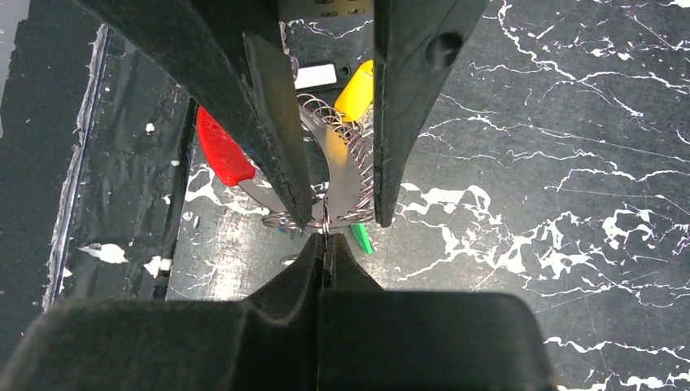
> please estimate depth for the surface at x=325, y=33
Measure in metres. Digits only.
0.252
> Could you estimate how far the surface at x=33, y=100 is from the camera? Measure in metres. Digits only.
0.234
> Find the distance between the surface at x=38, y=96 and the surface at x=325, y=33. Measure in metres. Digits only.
0.199
